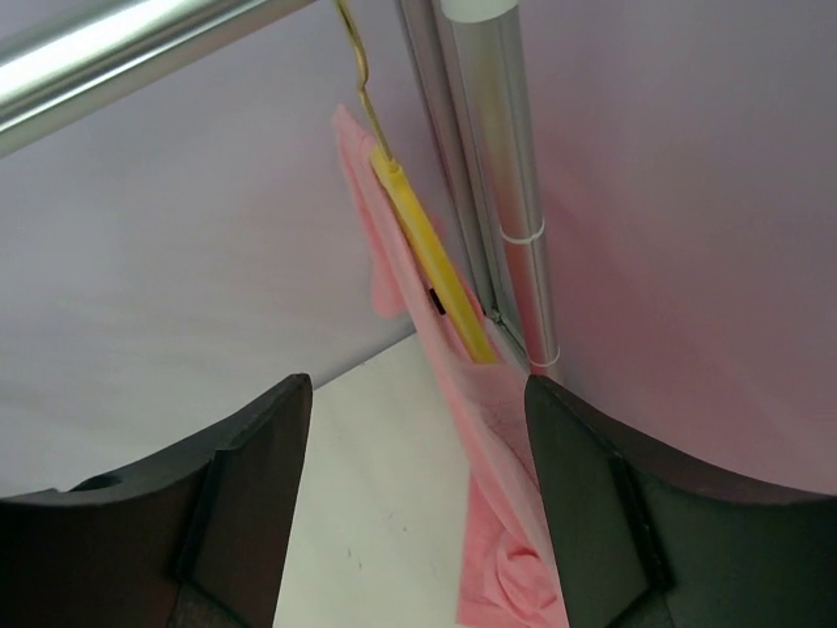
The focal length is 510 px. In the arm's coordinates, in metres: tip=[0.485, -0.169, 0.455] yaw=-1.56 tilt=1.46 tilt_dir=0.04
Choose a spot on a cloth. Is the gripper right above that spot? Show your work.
Cloth: pixel (510, 589)
Where the gripper would land: (523, 574)
Offset right in the image ~ -0.015 m
Offset up in the image ~ -0.011 m
Image right, in the arm's axes = (cos(yaw), sin(yaw)) = (cos(-1.56), sin(-1.56)) = (0.011, -1.000)
Image up, in the arm's axes = (-sin(yaw), cos(yaw)) = (1.000, 0.011)
Move = offset right * image right + offset up * image up = -0.015 * (0.011, -1.000) + (-0.011) * (1.000, 0.011) = (-0.011, 0.015) m
New position = tip + move = (0.485, -0.169) + (-0.011, 0.015) = (0.474, -0.154) m
Distance to move = sqrt((-0.011)**2 + 0.015**2) = 0.019 m
Lined up (within 0.02 m)? 0.019 < 0.02, so yes
